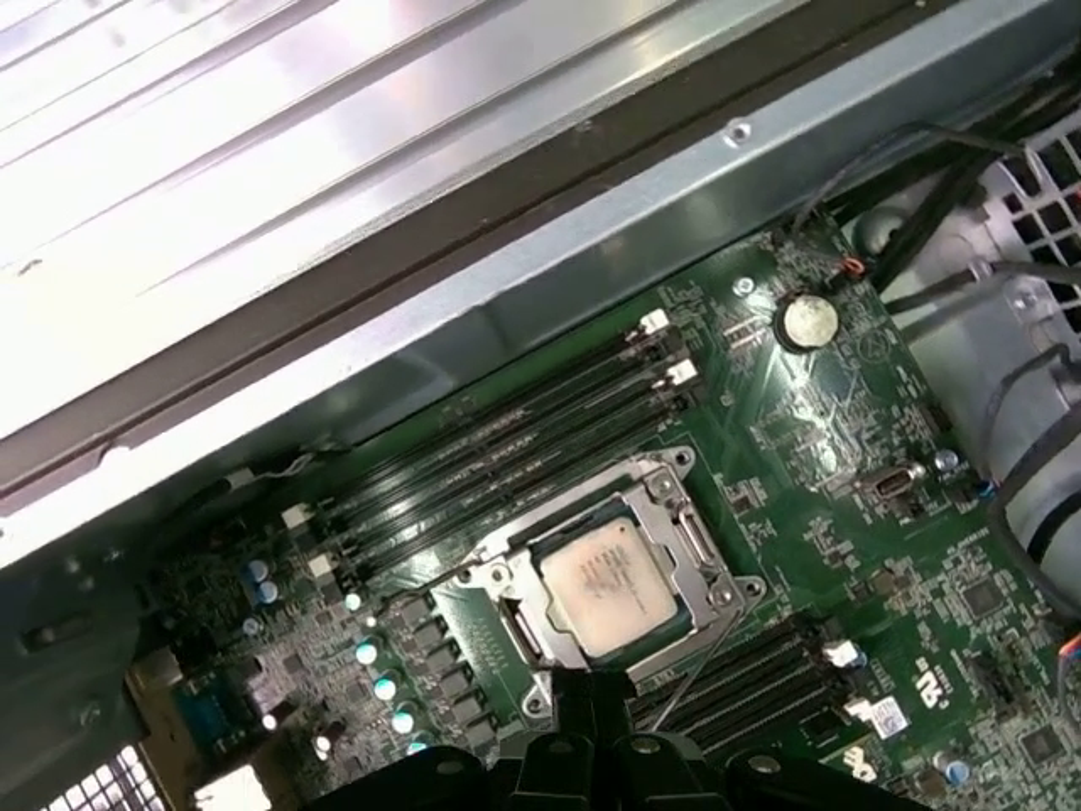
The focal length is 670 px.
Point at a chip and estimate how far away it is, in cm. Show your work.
Pixel: (605, 583)
Endpoints: (576, 539), (631, 643)
Size in pixels = √((631 − 576)² + (643 − 539)²) = 118 px
Real size ≈ 4.3 cm
Distance from the camera = focal length × real size ÷ size in pixels = 670 × 4.3 ÷ 118 = 24.4 cm
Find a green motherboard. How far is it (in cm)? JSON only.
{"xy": [884, 649], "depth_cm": 25.0}
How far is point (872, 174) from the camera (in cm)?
26.8
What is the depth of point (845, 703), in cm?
23.7
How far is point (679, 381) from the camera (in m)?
0.238
